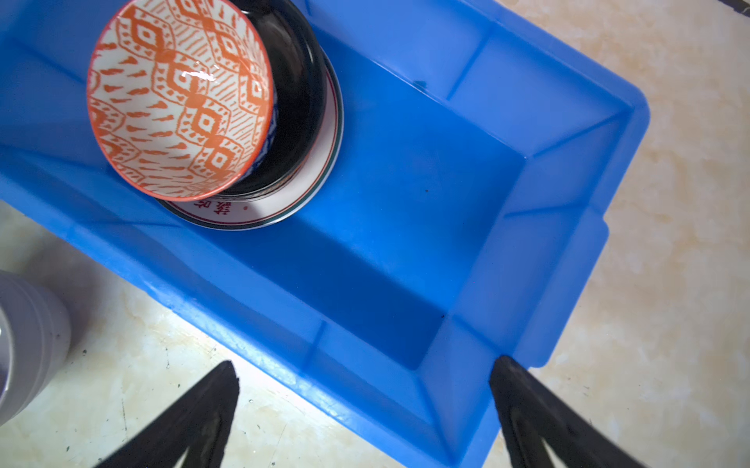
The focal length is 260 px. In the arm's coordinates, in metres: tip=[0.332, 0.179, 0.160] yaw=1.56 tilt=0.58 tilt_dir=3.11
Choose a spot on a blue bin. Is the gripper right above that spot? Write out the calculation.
Blue bin: at (425, 272)
Where the gripper would land: (359, 301)
Gap right in the image ≈ 0.061 m
Gap up in the image ≈ 0.025 m
Image right, in the arm's axes = (cos(yaw), sin(yaw)) = (cos(1.56), sin(1.56)) = (0.011, 1.000)
Image up, in the arm's axes = (-sin(yaw), cos(yaw)) = (-1.000, 0.011)
Move = gap right × image right + gap up × image up = 0.061 × (0.011, 1.000) + 0.025 × (-1.000, 0.011) = (-0.024, 0.061) m
Goal = tip + move = (0.332, 0.179) + (-0.024, 0.061) = (0.308, 0.240) m
Length of the move = √((-0.024)² + 0.061²) = 0.066 m
Lined up (within 0.02 m)? 0.066 ≥ 0.02, so no
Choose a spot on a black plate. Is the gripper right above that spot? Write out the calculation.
Black plate: at (295, 55)
Where the gripper would land: (359, 301)
Gap right in the image ≈ -0.049 m
Gap up in the image ≈ 0.179 m
Image right, in the arm's axes = (cos(yaw), sin(yaw)) = (cos(1.56), sin(1.56)) = (0.011, 1.000)
Image up, in the arm's axes = (-sin(yaw), cos(yaw)) = (-1.000, 0.011)
Move = gap right × image right + gap up × image up = -0.049 × (0.011, 1.000) + 0.179 × (-1.000, 0.011) = (-0.180, -0.047) m
Goal = tip + move = (0.332, 0.179) + (-0.180, -0.047) = (0.152, 0.132) m
Length of the move = √((-0.180)² + (-0.047)²) = 0.186 m
Lined up (within 0.02 m)? 0.186 ≥ 0.02, so no
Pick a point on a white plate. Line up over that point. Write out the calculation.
White plate: at (212, 213)
Where the gripper would land: (359, 301)
Gap right in the image ≈ -0.123 m
Gap up in the image ≈ 0.072 m
Image right, in the arm's axes = (cos(yaw), sin(yaw)) = (cos(1.56), sin(1.56)) = (0.011, 1.000)
Image up, in the arm's axes = (-sin(yaw), cos(yaw)) = (-1.000, 0.011)
Move = gap right × image right + gap up × image up = -0.123 × (0.011, 1.000) + 0.072 × (-1.000, 0.011) = (-0.073, -0.122) m
Goal = tip + move = (0.332, 0.179) + (-0.073, -0.122) = (0.259, 0.057) m
Length of the move = √((-0.073)² + (-0.122)²) = 0.142 m
Lined up already (within 0.02 m)? 0.142 ≥ 0.02, so no
